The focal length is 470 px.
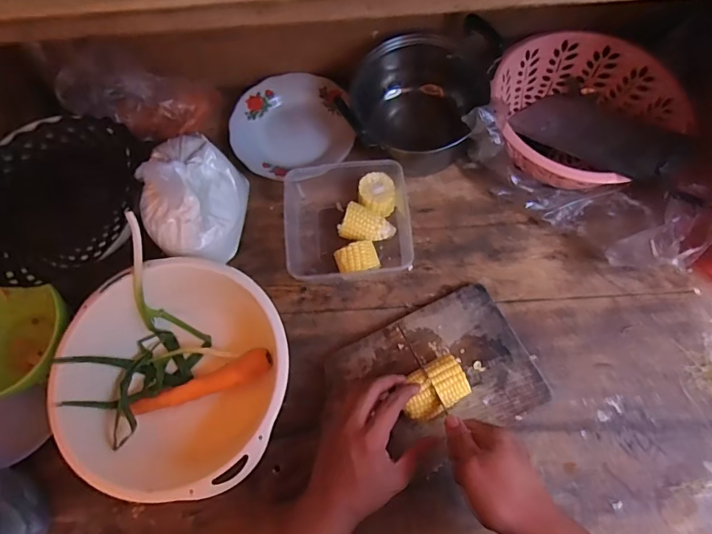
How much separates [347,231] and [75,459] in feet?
1.254

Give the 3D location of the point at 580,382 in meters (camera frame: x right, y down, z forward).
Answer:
(0.267, 0.137, 0.559)

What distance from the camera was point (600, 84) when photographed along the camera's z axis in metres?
0.672

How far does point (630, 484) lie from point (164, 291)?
1.887 ft

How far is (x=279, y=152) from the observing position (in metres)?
0.705

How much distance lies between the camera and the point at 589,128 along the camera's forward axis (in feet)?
2.043

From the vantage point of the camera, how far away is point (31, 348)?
580mm

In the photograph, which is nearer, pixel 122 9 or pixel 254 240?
pixel 122 9

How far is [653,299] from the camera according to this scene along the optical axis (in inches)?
23.16

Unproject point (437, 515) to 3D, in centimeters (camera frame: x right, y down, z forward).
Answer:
(9.0, 27.3, 51.5)

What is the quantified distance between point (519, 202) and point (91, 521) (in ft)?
2.116

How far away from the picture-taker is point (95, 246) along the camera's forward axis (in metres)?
0.530

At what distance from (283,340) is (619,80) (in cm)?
57.6

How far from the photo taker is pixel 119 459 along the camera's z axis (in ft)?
1.624

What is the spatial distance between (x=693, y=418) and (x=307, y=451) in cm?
44.0

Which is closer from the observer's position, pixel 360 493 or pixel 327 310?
pixel 360 493

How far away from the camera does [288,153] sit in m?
0.709

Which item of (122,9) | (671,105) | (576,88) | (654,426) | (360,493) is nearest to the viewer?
(122,9)

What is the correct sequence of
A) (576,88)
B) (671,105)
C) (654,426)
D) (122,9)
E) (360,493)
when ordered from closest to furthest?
(122,9), (360,493), (654,426), (671,105), (576,88)

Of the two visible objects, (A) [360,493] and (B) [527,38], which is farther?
(B) [527,38]

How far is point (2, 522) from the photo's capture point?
45.6 centimetres

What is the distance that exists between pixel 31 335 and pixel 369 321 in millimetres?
423

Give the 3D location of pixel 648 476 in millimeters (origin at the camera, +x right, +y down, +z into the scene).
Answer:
(323, 231, 520)
